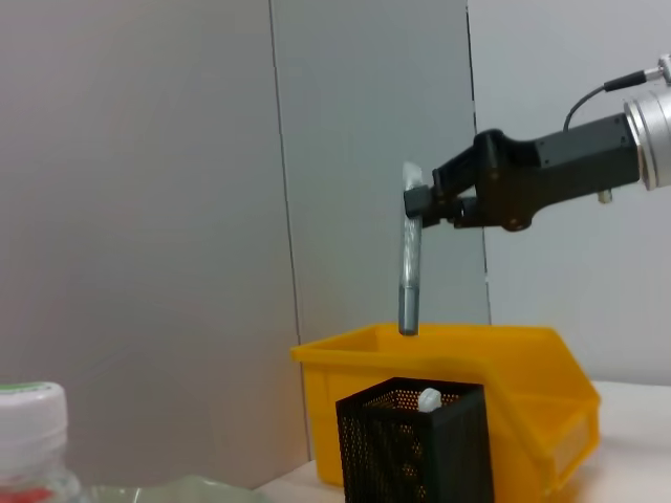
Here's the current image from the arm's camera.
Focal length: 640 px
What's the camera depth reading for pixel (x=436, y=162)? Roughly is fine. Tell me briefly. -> 84 centimetres from the camera.
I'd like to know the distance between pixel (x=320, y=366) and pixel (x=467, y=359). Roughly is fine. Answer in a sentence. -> They're about 14 centimetres apart.
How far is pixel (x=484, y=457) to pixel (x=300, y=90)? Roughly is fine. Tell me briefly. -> Somewhere around 39 centimetres.
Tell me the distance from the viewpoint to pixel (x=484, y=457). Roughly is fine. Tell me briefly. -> Roughly 42 centimetres from the viewpoint.
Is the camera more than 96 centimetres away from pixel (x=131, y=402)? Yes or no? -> no
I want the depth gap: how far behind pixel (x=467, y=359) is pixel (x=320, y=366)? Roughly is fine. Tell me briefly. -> Estimated 9 centimetres.
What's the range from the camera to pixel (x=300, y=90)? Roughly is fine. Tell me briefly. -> Roughly 64 centimetres.
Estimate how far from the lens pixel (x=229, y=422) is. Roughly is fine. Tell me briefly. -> About 55 centimetres.
